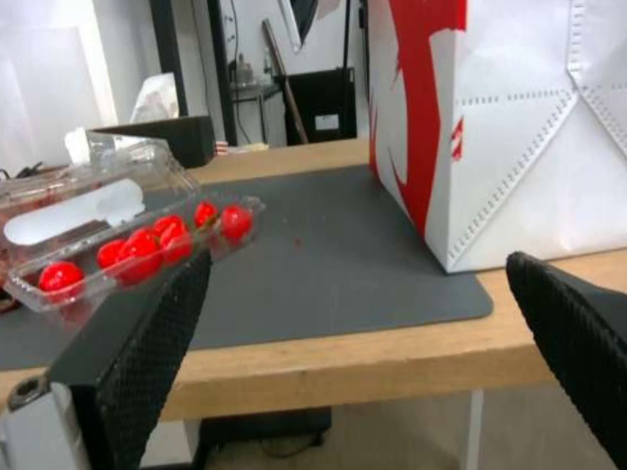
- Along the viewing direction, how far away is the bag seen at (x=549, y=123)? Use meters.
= 0.244
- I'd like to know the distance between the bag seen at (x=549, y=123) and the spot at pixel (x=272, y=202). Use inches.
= 12.9
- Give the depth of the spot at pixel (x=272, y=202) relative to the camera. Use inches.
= 19.2
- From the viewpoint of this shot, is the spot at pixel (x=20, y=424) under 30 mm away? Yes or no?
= no
